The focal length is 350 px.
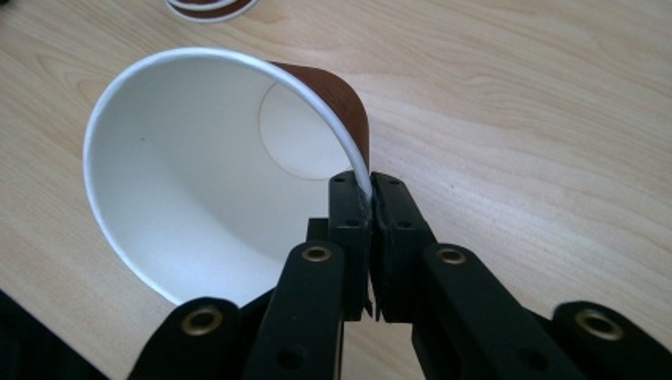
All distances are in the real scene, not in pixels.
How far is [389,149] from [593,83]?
0.501 ft

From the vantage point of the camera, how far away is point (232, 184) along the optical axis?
0.591ft

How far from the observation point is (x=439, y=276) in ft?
0.218

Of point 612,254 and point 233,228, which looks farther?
point 612,254

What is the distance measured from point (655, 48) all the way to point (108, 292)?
1.333ft

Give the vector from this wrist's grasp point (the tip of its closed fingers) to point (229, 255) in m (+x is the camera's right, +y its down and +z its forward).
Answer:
(-0.059, 0.025, 0.050)

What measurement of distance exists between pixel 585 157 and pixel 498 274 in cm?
10.0

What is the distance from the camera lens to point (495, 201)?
8.60 inches

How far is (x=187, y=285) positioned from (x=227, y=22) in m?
0.218

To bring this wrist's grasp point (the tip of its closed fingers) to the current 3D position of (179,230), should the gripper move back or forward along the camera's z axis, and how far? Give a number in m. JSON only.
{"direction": "forward", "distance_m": 0.041}

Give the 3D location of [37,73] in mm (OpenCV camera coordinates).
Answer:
(-231, -90, 265)

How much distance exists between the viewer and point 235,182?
0.596ft

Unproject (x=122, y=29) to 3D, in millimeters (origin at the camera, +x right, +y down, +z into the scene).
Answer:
(-171, -129, 274)

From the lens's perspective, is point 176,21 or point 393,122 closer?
point 393,122

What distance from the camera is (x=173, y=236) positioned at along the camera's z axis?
0.490 feet

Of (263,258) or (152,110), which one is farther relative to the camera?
(263,258)

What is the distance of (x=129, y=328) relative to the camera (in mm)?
206

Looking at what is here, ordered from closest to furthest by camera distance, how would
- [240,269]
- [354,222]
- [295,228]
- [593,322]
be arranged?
1. [593,322]
2. [354,222]
3. [240,269]
4. [295,228]

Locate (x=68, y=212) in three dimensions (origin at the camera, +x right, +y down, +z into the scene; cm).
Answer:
(-17.9, 1.6, 23.0)

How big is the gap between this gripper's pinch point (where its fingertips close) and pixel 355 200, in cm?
2.0

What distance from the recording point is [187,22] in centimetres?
27.3

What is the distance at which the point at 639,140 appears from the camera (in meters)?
0.226

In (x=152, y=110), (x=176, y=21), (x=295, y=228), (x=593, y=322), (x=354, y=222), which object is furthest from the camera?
(x=176, y=21)

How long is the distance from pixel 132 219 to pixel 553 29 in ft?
0.985

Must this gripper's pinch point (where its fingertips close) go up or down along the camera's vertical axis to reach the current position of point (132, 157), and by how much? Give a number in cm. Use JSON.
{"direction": "up", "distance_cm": 1.9}

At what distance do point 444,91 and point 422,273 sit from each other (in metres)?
0.200

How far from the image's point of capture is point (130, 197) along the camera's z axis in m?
0.133
